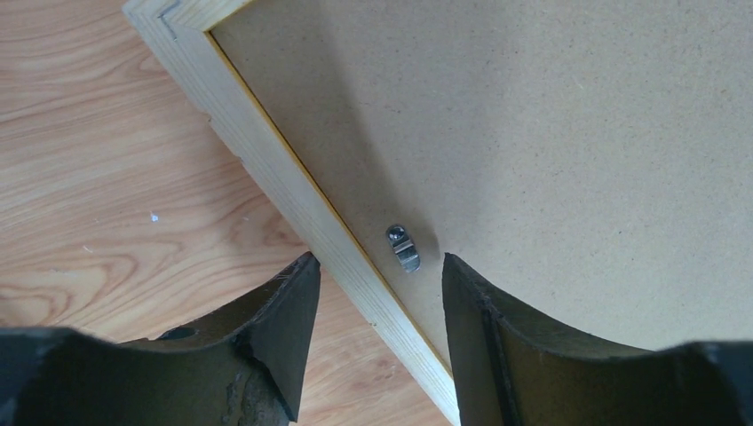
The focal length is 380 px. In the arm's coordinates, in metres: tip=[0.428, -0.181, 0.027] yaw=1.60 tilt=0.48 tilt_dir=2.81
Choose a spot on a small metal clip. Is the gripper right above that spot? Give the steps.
Small metal clip: pixel (400, 243)
Where the gripper would land: (375, 246)
Gap right in the image ≈ 0.011 m
Gap up in the image ≈ 0.002 m
Image right, in the arm's axes = (cos(yaw), sin(yaw)) = (cos(1.60), sin(1.60)) = (-0.029, 1.000)
Image up, in the arm's axes = (-sin(yaw), cos(yaw)) = (-1.000, -0.029)
Move = gap right × image right + gap up × image up = 0.011 × (-0.029, 1.000) + 0.002 × (-1.000, -0.029) = (-0.002, 0.011) m
New position = tip + move = (0.428, -0.181) + (-0.002, 0.011) = (0.426, -0.170) m
Distance to move = √((-0.002)² + 0.011²) = 0.011 m
Lined up (within 0.02 m)? 0.011 < 0.02, so yes
